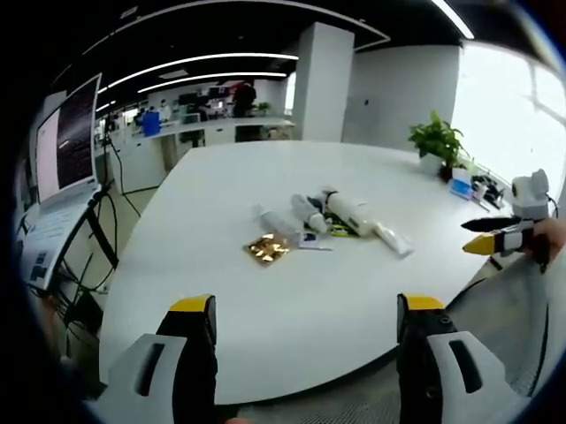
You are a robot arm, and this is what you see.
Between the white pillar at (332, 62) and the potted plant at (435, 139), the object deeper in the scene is the white pillar.
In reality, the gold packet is 2.6 inches wide.
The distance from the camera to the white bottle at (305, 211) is 15.1 inches.
